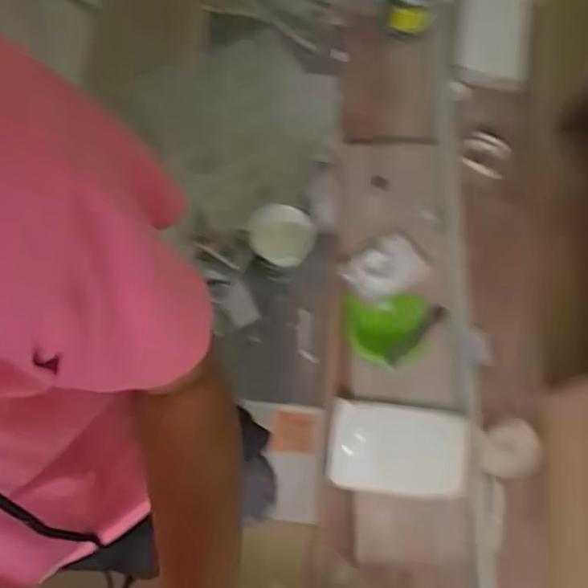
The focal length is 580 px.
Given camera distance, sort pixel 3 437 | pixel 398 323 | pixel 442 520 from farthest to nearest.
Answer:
1. pixel 398 323
2. pixel 442 520
3. pixel 3 437

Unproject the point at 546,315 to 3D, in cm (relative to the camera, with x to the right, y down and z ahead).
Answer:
(79.9, 6.7, 183.7)

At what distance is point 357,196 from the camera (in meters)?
1.855

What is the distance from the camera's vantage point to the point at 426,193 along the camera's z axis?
187.6 cm

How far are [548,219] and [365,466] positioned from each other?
99.5 centimetres

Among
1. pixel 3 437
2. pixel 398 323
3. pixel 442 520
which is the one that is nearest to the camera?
pixel 3 437

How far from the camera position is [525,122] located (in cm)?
198.2

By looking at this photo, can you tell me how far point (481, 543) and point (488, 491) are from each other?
149 mm

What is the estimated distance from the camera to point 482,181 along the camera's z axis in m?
1.983

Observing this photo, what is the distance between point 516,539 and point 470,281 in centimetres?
78.0

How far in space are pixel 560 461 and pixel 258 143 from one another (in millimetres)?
1331

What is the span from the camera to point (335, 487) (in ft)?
5.469

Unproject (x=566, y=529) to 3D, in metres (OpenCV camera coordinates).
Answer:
(0.774, 0.669, 1.650)

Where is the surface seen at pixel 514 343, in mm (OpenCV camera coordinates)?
(699, 157, 1842)

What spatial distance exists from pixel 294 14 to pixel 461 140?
0.774 meters

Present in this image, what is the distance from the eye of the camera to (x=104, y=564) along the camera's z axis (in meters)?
0.666

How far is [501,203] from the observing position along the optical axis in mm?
1966

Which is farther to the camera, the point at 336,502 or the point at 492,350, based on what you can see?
the point at 492,350

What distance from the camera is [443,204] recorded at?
6.160ft

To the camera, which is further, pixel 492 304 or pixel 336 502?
pixel 492 304

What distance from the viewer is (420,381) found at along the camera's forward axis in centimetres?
180.1

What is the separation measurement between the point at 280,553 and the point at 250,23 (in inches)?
74.05
